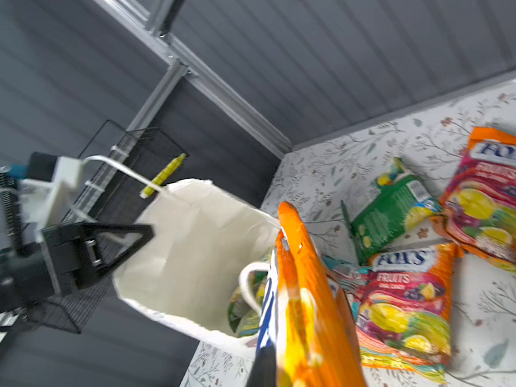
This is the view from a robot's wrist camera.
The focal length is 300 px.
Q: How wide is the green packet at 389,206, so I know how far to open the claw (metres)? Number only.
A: 0.131
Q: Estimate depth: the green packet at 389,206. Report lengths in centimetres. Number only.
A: 44.7
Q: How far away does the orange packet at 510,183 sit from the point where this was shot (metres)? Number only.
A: 0.329
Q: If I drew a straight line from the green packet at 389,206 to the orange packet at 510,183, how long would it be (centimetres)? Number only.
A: 15.4
